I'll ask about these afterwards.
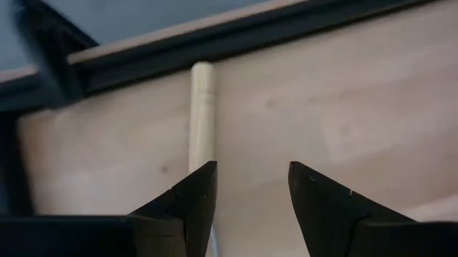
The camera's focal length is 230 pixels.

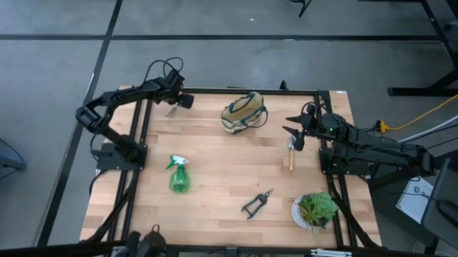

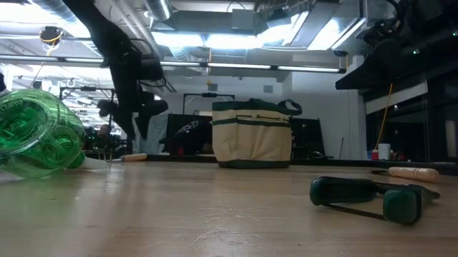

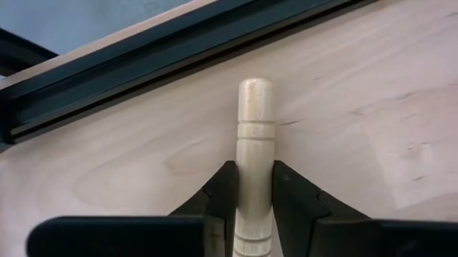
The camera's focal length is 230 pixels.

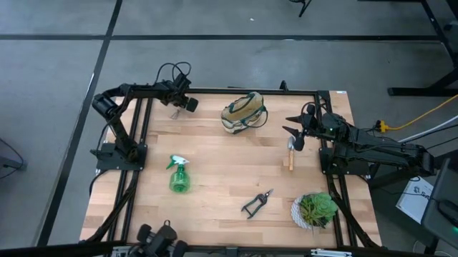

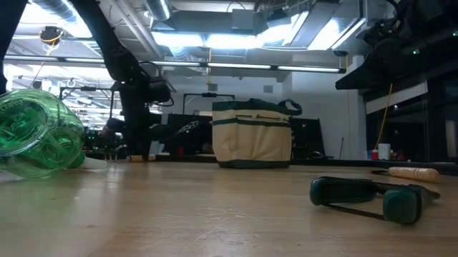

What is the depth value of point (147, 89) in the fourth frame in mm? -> about 113 mm
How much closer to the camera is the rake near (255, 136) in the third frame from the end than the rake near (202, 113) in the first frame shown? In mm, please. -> 66 mm
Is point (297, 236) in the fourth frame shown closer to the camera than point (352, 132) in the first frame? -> yep
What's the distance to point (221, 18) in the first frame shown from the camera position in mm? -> about 164 mm
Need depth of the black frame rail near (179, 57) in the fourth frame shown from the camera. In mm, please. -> about 101 mm
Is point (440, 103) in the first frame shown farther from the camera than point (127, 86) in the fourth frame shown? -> yep
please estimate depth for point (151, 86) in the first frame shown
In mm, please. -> about 168 mm
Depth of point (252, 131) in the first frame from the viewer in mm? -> about 168 mm
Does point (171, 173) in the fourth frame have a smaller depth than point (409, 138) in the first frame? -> yep
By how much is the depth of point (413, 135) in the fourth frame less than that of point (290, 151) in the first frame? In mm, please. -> 61 mm
